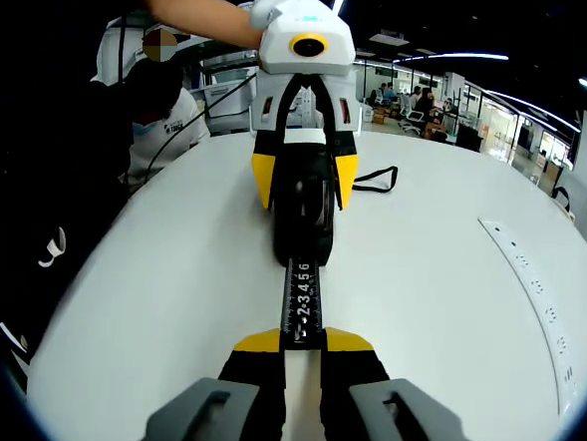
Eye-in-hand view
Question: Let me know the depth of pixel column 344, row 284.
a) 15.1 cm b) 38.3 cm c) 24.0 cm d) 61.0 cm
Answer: a

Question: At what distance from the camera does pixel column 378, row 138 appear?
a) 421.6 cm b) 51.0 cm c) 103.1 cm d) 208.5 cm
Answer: b

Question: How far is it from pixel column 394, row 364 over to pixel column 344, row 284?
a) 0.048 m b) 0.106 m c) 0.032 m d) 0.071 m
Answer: d

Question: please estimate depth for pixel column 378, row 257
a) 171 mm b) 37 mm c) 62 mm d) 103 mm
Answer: a

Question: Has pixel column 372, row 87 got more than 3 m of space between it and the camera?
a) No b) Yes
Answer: b

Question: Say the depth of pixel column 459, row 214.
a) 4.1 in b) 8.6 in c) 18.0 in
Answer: b

